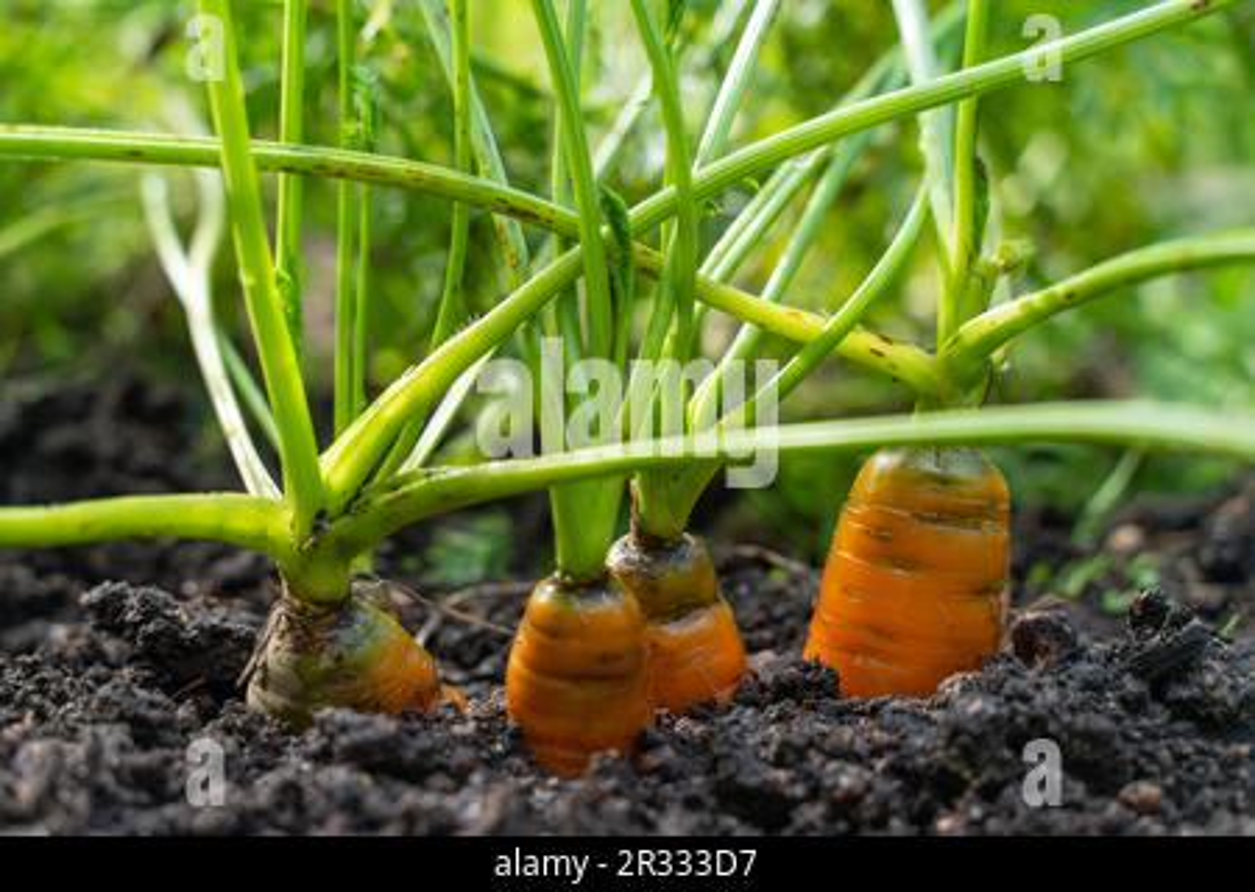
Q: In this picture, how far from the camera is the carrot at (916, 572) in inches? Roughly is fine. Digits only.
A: 18
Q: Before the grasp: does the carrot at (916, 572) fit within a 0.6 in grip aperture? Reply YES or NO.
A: NO
